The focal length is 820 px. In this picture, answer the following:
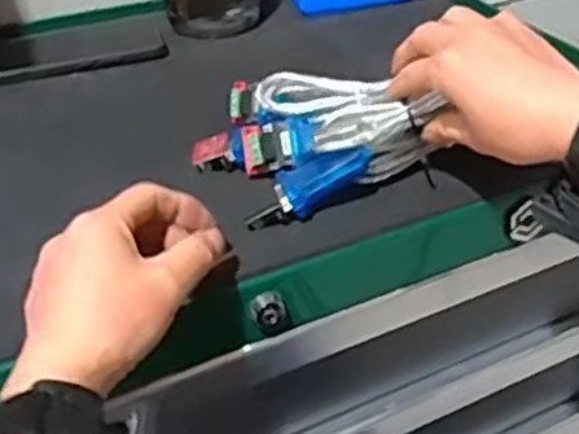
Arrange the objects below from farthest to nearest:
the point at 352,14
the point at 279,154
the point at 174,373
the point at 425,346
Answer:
the point at 352,14
the point at 425,346
the point at 279,154
the point at 174,373

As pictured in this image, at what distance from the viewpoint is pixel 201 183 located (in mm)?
570

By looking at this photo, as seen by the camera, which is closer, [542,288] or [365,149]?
[365,149]

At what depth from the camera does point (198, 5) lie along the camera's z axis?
0.785 meters

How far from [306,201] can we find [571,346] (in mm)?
286

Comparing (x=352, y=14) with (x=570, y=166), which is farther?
(x=352, y=14)

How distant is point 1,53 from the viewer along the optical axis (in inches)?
32.62

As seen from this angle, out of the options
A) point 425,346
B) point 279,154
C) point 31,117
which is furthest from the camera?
point 31,117

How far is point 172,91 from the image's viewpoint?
27.03 inches

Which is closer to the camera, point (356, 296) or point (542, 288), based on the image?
point (356, 296)

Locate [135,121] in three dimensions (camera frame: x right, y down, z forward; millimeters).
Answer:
(-118, -75, 660)

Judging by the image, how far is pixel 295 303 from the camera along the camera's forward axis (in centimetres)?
49.6

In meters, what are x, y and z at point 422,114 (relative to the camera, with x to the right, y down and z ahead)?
(0.084, -0.065, 0.511)

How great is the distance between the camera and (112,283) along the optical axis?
0.397 meters

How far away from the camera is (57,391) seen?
0.355 m

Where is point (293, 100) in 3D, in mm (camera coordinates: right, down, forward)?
(3, -82, 582)

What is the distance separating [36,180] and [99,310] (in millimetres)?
236

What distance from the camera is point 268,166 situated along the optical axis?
21.76 inches

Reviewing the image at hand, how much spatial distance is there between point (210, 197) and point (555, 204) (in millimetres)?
234

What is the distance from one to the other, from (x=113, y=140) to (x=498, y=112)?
31.8 cm

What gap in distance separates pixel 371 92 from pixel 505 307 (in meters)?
0.202

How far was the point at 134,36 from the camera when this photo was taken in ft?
2.703

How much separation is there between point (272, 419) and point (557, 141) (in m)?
0.270
